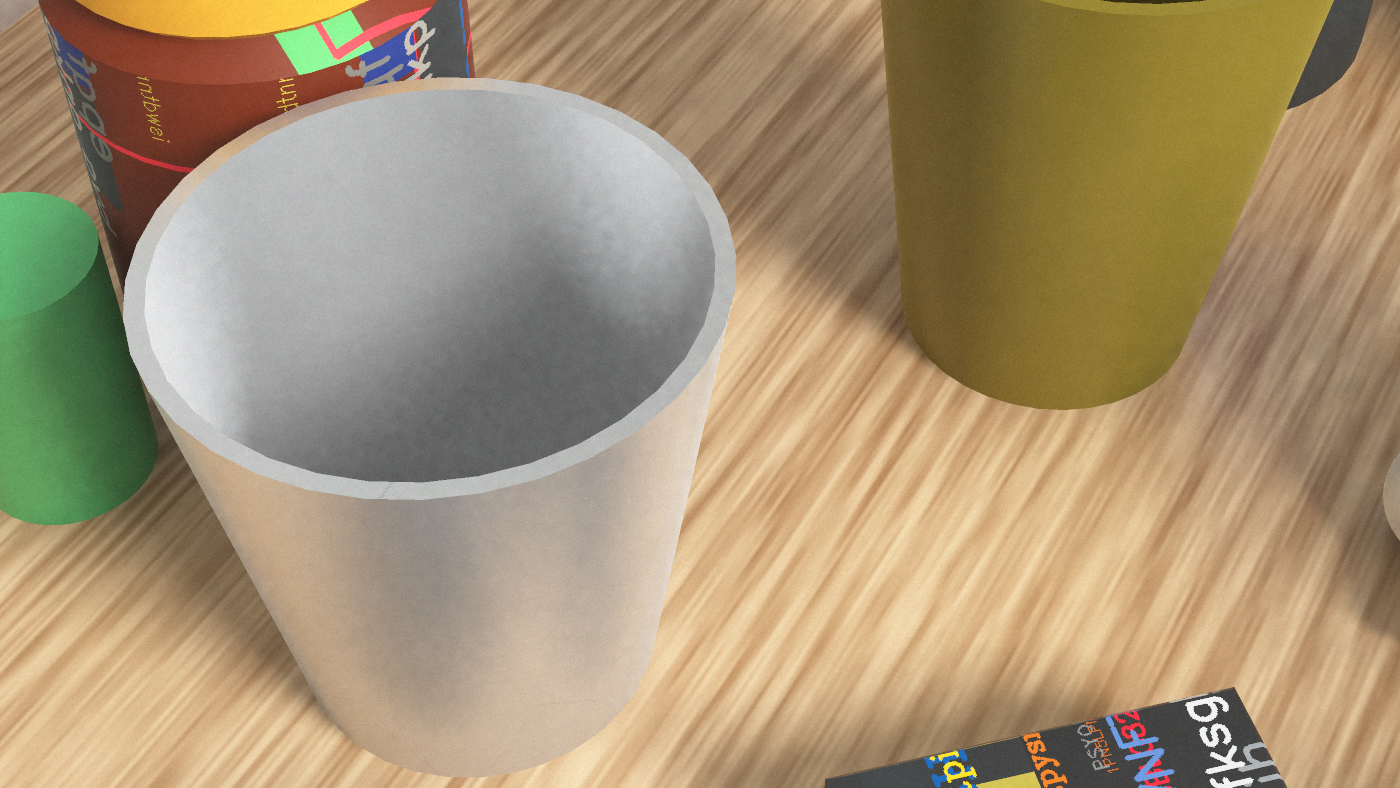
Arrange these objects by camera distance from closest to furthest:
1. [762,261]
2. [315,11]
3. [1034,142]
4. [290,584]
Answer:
[290,584] < [315,11] < [1034,142] < [762,261]

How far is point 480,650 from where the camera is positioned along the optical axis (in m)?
0.302

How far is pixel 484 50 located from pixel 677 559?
6.15 inches

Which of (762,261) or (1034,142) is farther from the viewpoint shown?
(762,261)

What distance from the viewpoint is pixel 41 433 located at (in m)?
0.358

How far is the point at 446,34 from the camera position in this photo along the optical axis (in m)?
0.341

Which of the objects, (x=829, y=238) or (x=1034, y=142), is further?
(x=829, y=238)

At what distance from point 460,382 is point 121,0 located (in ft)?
0.287

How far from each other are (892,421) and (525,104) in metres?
0.107

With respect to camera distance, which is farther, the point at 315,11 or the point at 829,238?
the point at 829,238

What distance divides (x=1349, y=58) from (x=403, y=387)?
237mm

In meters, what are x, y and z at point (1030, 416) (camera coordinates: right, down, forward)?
(0.064, 0.004, 0.394)

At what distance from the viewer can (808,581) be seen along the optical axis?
367 mm

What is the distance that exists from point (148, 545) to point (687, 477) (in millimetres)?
118

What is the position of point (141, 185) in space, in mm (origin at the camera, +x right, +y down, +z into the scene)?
(-93, -35, 341)

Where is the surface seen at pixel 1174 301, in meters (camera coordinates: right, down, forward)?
(0.087, -0.017, 0.376)

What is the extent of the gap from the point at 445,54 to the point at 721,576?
104mm

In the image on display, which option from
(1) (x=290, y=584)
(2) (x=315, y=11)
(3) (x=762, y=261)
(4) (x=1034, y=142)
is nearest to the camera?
(1) (x=290, y=584)

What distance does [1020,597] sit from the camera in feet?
1.194

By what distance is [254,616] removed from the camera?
1.186 feet

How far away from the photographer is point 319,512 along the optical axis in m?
0.272

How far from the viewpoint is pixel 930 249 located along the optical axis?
0.378 meters

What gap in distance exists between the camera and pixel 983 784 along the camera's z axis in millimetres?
305
